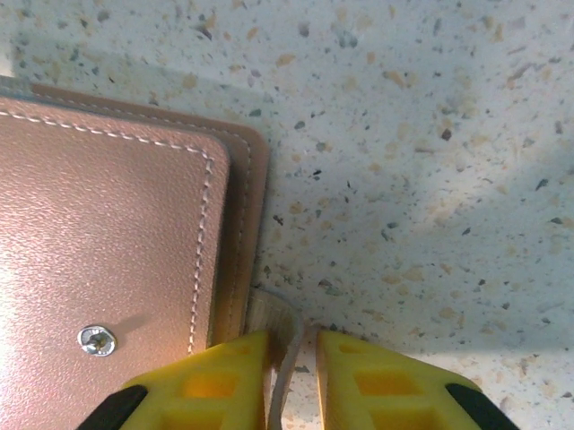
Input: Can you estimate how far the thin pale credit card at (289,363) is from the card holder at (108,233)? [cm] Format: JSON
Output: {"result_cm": 4.8}
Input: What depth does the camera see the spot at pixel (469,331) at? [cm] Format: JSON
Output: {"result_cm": 8.6}
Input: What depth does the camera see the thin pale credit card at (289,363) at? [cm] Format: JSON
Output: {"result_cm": 7.8}
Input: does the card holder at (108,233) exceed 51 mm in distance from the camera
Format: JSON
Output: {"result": true}
